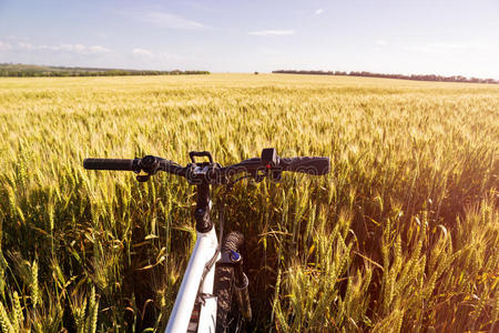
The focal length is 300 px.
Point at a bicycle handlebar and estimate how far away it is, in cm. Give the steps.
Pixel: (214, 169)
Endpoints: (83, 167), (329, 167)
Size in pixels = 329 − 83 = 246 px
Physical size ≈ 64.0 cm
Depth = focal length × physical size / size in pixels = 300 × 64.0 / 246 = 78.0 cm
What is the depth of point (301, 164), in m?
0.782
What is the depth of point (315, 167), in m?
0.804
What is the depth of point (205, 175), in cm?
77.6
